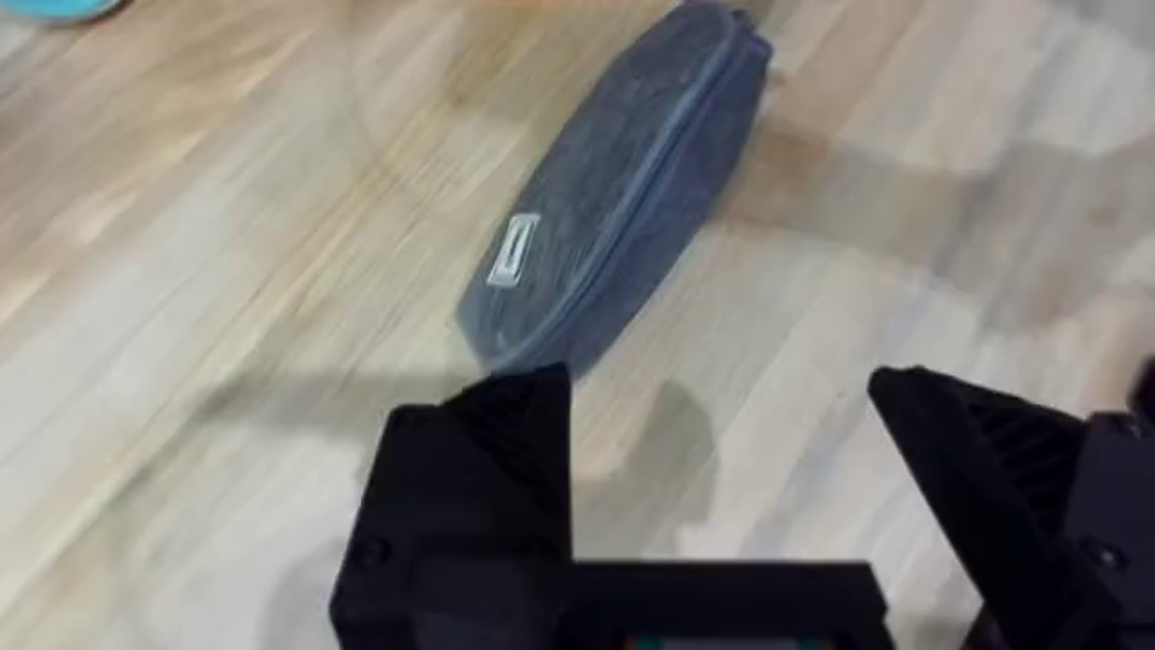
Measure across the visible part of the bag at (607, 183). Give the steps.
Real size: about 8.6 cm
Edges: (553, 145), (688, 241)
Size in pixels = sqrt((688 - 553)^2 + (241 - 145)^2) = 166 px
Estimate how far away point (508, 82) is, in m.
0.381
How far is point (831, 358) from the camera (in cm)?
40.3
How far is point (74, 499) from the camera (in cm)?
30.3
